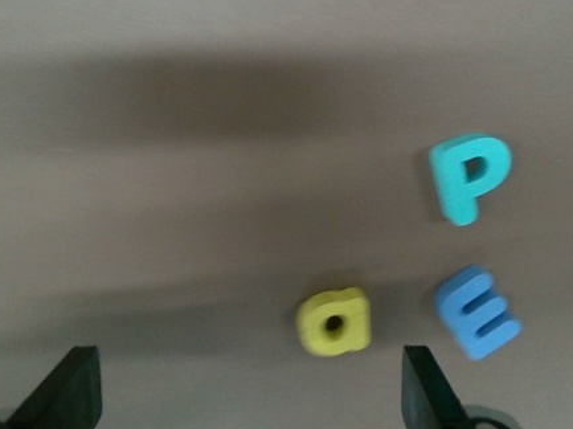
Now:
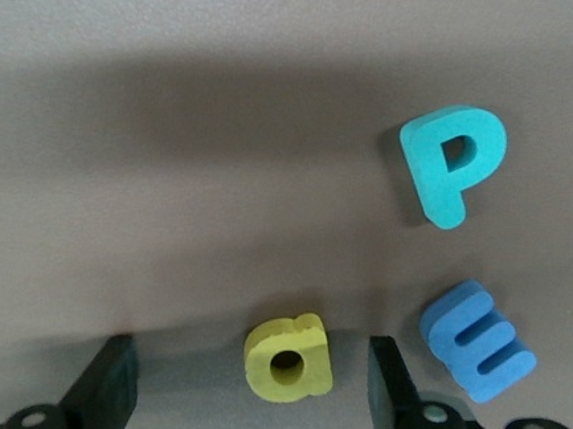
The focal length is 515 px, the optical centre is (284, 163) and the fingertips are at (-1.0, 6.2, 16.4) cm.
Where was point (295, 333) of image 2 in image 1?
[341, 302]
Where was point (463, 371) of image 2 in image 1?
[465, 334]
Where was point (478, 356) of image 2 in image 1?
[477, 323]
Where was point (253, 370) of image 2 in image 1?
[307, 330]
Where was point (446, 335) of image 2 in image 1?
[454, 307]
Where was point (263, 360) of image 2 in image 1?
[315, 322]
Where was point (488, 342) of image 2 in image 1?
[486, 312]
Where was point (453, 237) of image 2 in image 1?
[465, 231]
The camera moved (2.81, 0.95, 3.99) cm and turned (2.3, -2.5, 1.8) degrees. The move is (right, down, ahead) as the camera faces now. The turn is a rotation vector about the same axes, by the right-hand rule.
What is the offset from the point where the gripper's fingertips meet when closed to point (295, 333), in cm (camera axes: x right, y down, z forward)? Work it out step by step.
In image 1: (341, 302)
Lens distortion: small
Without the rotation = (341, 302) rotated by (-2.3, 2.5, -1.8) degrees = (369, 323)
Shift in x = 369 − 295 = 74 px
Pixels from centre = 369 − 284 = 85 px
Depth = (focal length × move right − pixels from centre × move ahead) / shift = (515 × 2.81 − 85 × 3.99) / 74 = (1447.15 − 339.15) / 74 = 1108 / 74 = 15.0 cm
Right of the camera = (x − centre x) × depth / focal length = (295 − 284) × 15.0 / 515 = 0.3 cm
Down from the camera = (y − centre y) × depth / focal length = (333 − 163) × 15.0 / 515 = 5.0 cm
From the fingertips = (right, down, depth) − fingertips = (0.3, 5.0, 15.0) − (-1.0, 6.2, 16.4) = (1.3, -1.2, -1.4) cm
If I closed now, would that point be between the fingertips? maybe
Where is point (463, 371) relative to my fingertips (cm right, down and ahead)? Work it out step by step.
In image 1: (465, 334)
Lens distortion: small
Without the rotation = (465, 334) rotated by (-2.3, 2.5, -1.8) degrees = (499, 354)
Shift in x = 499 − 463 = 36 px
Pixels from centre = 499 − 284 = 215 px
Depth = (focal length × move right − pixels from centre × move ahead) / shift = (515 × 2.81 − 215 × 3.99) / 36 = (1447.15 − 857.85) / 36 = 589.3 / 36 = 16.4 cm
Right of the camera = (x − centre x) × depth / focal length = (463 − 284) × 16.4 / 515 = 5.7 cm
Down from the camera = (y − centre y) × depth / focal length = (371 − 163) × 16.4 / 515 = 6.6 cm
From the fingertips = (right, down, depth) − fingertips = (5.7, 6.6, 16.4) − (-1.0, 6.2, 16.4) = (6.7, 0.4, 0.0) cm
If I closed now, would that point be between the fingertips? no
